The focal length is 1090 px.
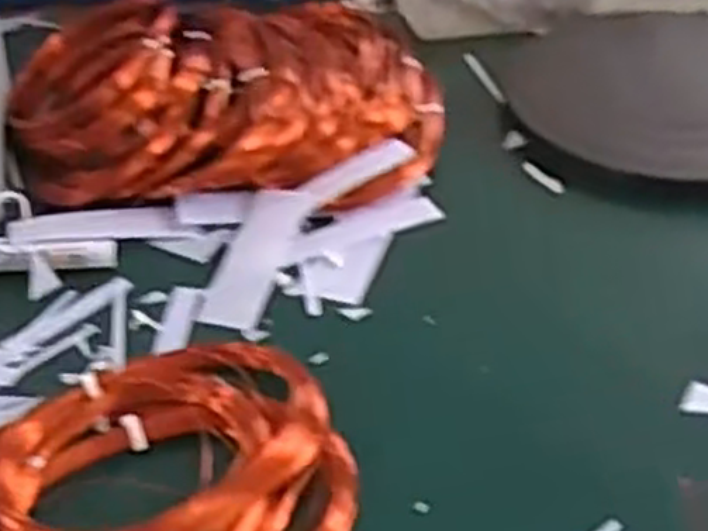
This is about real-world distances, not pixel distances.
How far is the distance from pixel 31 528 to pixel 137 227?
223 millimetres

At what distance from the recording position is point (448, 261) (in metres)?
0.620

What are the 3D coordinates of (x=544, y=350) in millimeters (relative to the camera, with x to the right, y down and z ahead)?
(92, 43, 572)

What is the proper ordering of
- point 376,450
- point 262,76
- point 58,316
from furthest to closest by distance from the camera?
point 262,76, point 58,316, point 376,450

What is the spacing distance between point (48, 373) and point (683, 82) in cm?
48.7

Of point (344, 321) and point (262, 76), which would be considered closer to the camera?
point (344, 321)

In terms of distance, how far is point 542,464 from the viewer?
1.664 ft

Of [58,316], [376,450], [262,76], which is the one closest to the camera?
[376,450]

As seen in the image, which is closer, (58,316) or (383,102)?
(58,316)

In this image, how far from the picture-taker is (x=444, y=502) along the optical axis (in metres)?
0.493

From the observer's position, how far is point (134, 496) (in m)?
0.477

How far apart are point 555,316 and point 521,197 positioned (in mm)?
101

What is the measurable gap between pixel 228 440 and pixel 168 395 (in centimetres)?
3.5

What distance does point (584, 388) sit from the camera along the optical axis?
549 millimetres

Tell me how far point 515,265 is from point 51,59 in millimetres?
370

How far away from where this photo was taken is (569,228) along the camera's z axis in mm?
646

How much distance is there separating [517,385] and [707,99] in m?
0.331

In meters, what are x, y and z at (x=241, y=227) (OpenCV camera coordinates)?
(-0.068, -0.022, 0.640)

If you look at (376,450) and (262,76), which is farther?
(262,76)

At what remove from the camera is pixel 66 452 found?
1.604 ft

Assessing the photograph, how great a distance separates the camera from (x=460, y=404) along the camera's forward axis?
0.541 meters

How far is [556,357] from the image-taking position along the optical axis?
0.568m

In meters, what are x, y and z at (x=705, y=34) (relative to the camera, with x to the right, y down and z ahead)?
(0.236, -0.157, 0.813)
